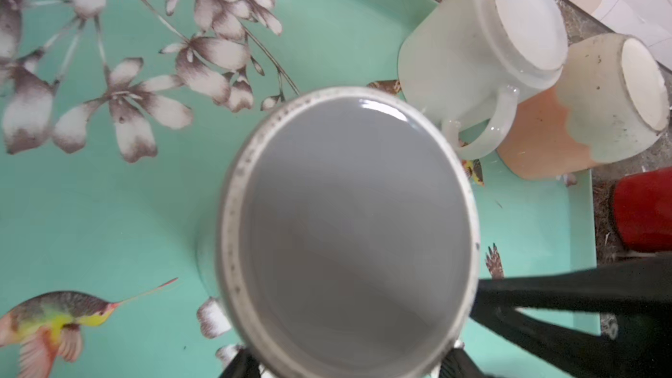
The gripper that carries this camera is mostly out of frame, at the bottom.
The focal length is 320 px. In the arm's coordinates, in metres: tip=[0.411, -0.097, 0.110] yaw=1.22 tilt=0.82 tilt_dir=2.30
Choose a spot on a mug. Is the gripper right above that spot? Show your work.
Mug: at (484, 54)
Going straight down, the gripper lands at: (347, 371)
Error right in the image ≈ 0.098 m
Error up in the image ≈ 0.138 m
Image right, in the arm's axes = (cos(yaw), sin(yaw)) = (cos(1.22), sin(1.22)) = (0.344, 0.939)
Image up, in the arm's axes = (-sin(yaw), cos(yaw)) = (-0.939, 0.344)
Move = error right · image right + error up · image up = 0.098 · (0.344, 0.939) + 0.138 · (-0.939, 0.344) = (-0.096, 0.139) m
Goal = tip + move = (0.411, -0.097) + (-0.096, 0.139) = (0.315, 0.042) m
Distance to move = √((-0.096)² + 0.139²) = 0.169 m
Lined up (within 0.02 m)? 0.169 ≥ 0.02, so no
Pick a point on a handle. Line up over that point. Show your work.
Handle: at (490, 138)
Going straight down, the gripper lands at: (347, 371)
Error right in the image ≈ 0.115 m
Error up in the image ≈ 0.099 m
Image right, in the arm's axes = (cos(yaw), sin(yaw)) = (cos(1.22), sin(1.22)) = (0.344, 0.939)
Image up, in the arm's axes = (-sin(yaw), cos(yaw)) = (-0.939, 0.344)
Move = error right · image right + error up · image up = 0.115 · (0.344, 0.939) + 0.099 · (-0.939, 0.344) = (-0.053, 0.142) m
Goal = tip + move = (0.411, -0.097) + (-0.053, 0.142) = (0.358, 0.045) m
Distance to move = √((-0.053)² + 0.142²) = 0.152 m
Lined up to begin with (within 0.02 m)? 0.152 ≥ 0.02, so no
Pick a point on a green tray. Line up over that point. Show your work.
Green tray: at (21, 225)
Going straight down, the gripper lands at: (347, 371)
Error right in the image ≈ -0.108 m
Error up in the image ≈ 0.046 m
Image right, in the arm's axes = (cos(yaw), sin(yaw)) = (cos(1.22), sin(1.22)) = (0.344, 0.939)
Image up, in the arm's axes = (-sin(yaw), cos(yaw)) = (-0.939, 0.344)
Move = error right · image right + error up · image up = -0.108 · (0.344, 0.939) + 0.046 · (-0.939, 0.344) = (-0.080, -0.086) m
Goal = tip + move = (0.411, -0.097) + (-0.080, -0.086) = (0.331, -0.183) m
Distance to move = √((-0.080)² + (-0.086)²) = 0.117 m
Lined up to begin with (within 0.02 m)? 0.117 ≥ 0.02, so no
